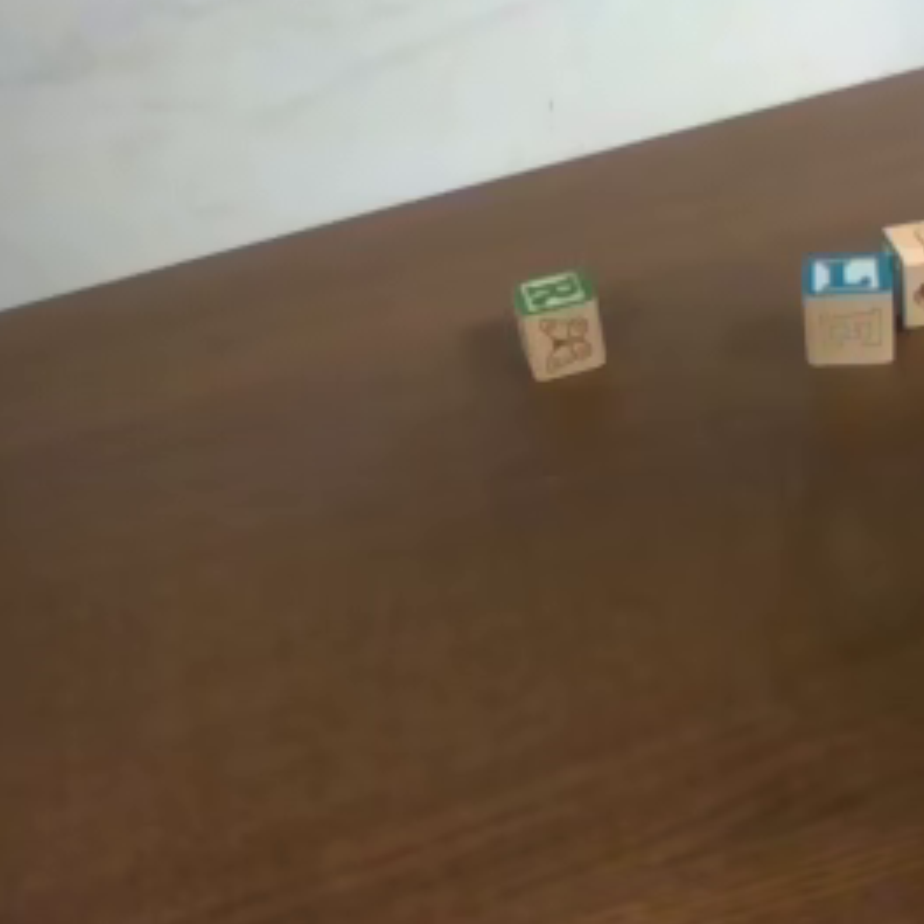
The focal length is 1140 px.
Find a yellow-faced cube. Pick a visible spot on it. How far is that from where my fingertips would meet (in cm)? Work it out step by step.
Where the fingertips would meet: at (464, 727), depth ≈ 9.5 cm
Yellow-faced cube: at (554, 302), depth ≈ 44.5 cm
Ahead = object depth − fingertip depth = 44.5 − 9.5 = 35.0 cm
Right of the fingertips ≈ 3.2 cm
Down from the fingertips ≈ -4.3 cm
Total distance = √(ahead² + right² + down²) = √(35.0² + 3.2² + (-4.3)²) = 35.4 cm
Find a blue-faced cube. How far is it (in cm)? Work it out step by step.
Pixel: (848, 281)
Edges: (845, 257), (852, 362)
Size in the image = √((852 − 845)² + (362 − 257)²) = 105 px
Real size ≈ 3.9 cm
Depth = focal length × real size / size in the image = 1140 × 3.9 / 105 = 42.3 cm
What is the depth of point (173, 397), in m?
0.503
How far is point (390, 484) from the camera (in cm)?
41.5
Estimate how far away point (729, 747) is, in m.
0.288
